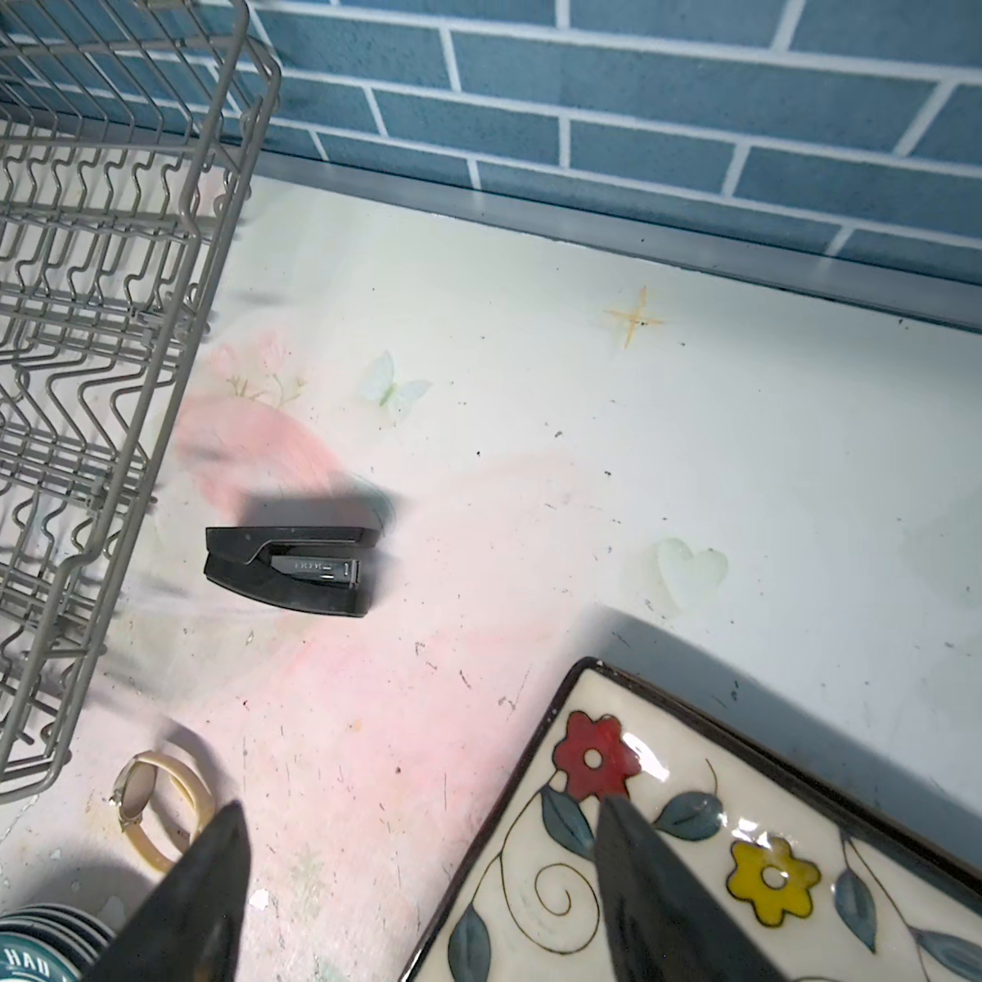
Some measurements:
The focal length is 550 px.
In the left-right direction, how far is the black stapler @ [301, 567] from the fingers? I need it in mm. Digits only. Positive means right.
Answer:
-64
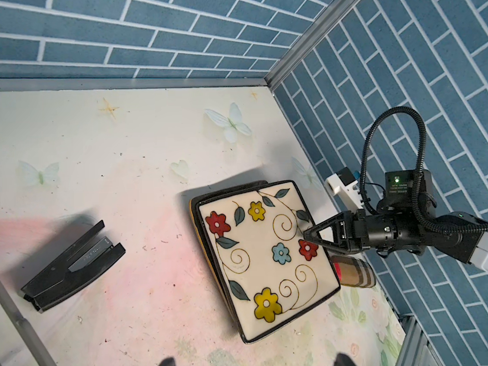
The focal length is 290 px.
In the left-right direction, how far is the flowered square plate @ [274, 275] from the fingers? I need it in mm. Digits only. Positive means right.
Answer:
31
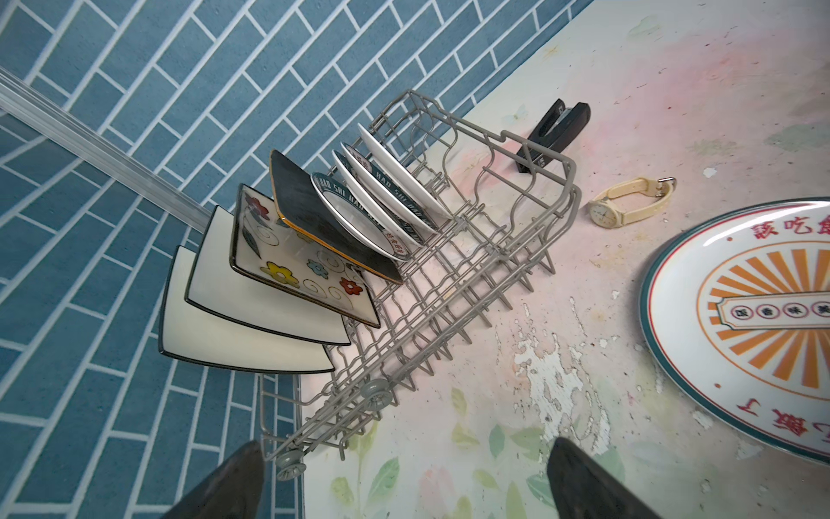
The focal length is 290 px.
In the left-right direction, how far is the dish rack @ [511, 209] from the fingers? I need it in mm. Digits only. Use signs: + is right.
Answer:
140
